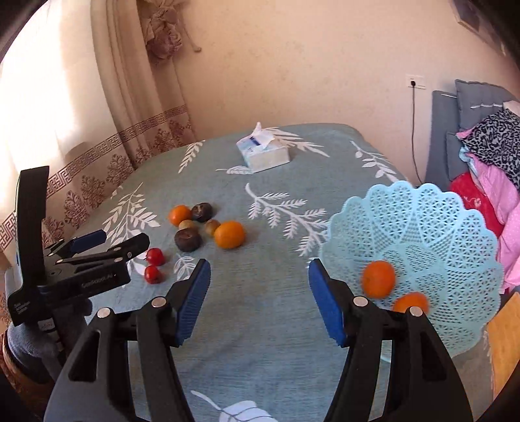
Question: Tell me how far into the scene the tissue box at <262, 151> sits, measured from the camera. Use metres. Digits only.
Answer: 0.408

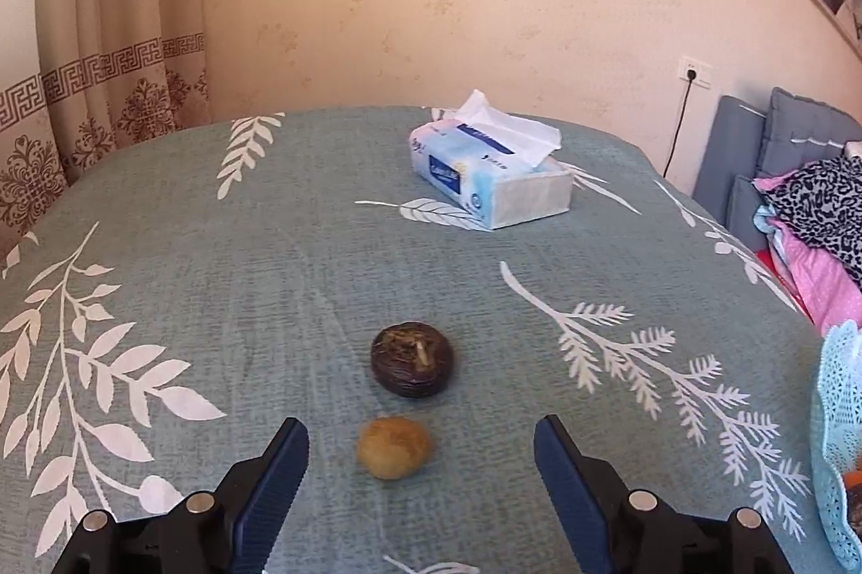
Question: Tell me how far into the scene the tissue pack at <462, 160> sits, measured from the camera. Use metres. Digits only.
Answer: 0.289

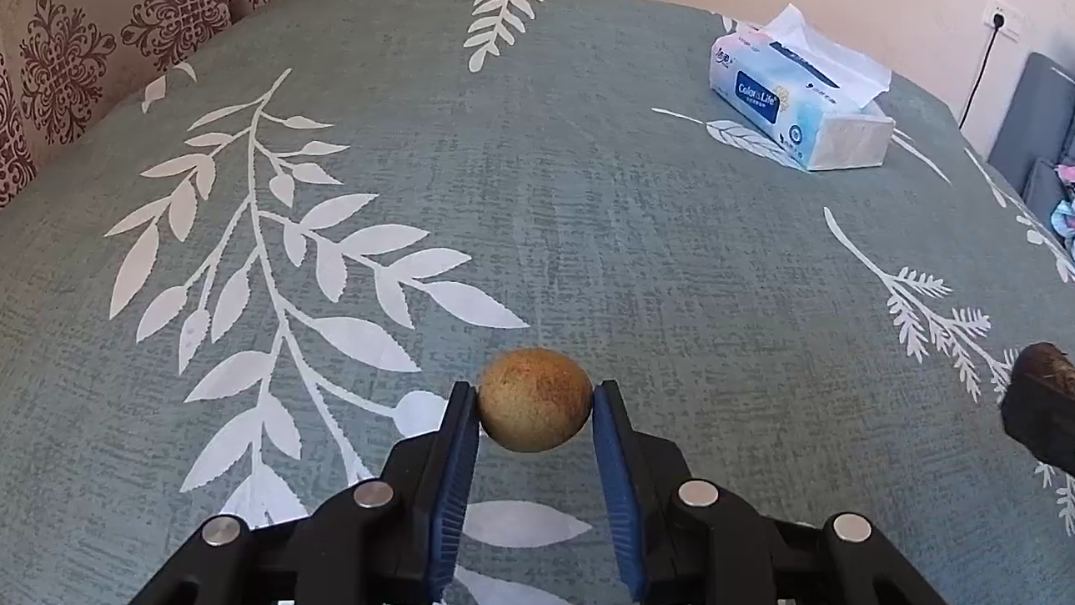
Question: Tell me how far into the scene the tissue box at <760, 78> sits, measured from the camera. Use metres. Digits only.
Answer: 0.312

